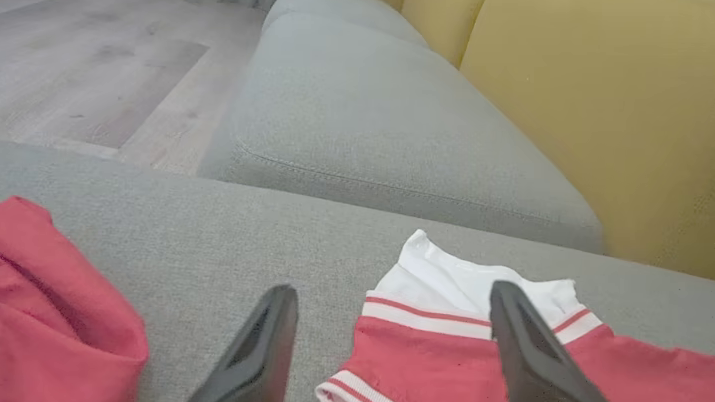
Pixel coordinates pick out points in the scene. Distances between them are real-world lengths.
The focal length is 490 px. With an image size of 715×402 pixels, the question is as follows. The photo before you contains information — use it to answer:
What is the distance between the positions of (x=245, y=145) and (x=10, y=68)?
4.233 feet

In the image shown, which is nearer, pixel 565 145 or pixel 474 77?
pixel 565 145

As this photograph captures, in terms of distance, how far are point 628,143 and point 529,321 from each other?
766mm

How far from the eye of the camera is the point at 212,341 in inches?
9.54

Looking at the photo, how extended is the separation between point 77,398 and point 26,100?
143.0cm

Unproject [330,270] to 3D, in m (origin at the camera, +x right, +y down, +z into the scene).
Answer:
(-0.018, 0.046, 0.322)

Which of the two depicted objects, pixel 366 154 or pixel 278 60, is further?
pixel 278 60

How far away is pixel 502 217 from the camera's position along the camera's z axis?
0.63 meters

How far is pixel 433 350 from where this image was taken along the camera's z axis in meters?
0.26

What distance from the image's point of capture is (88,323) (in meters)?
0.20

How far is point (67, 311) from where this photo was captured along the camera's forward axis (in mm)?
207

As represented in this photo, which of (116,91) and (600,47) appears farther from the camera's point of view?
(116,91)

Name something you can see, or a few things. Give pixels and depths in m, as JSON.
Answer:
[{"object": "rounded yellow backrest", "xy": [679, 105], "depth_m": 0.664}]

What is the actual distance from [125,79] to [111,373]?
1679 mm

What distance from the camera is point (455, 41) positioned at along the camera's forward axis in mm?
1685

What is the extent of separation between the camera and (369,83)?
862 millimetres

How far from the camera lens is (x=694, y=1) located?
737 mm

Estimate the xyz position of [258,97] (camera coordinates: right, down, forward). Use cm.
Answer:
(-13.9, -14.5, 72.7)
